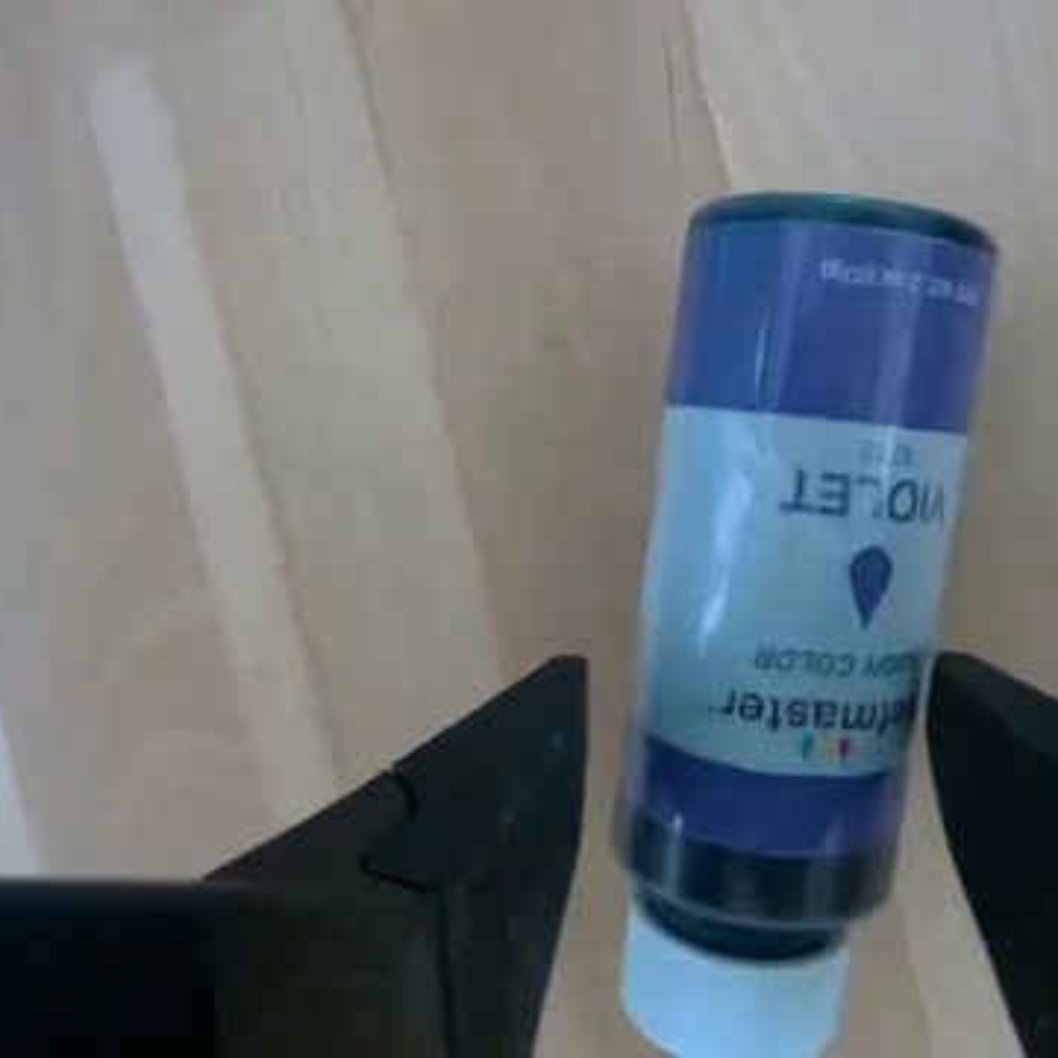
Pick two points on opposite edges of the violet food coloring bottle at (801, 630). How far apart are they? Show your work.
Real size ≈ 3.0 cm
Edge pixels: (641, 609), (935, 649)
Size in pixels = sqrt((935 - 641)^2 + (649 - 609)^2) = 297 px
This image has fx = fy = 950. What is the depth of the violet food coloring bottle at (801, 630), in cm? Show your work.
Depth = focal length * real size / size in pixels = 950 * 3.0 / 297 = 9.6 cm
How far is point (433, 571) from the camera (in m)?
0.141
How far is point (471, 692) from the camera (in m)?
0.142
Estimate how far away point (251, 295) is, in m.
0.144
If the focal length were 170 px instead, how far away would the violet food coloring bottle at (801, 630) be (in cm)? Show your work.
Depth = focal length * real size / size in pixels = 170 * 3.0 / 297 = 1.7 cm
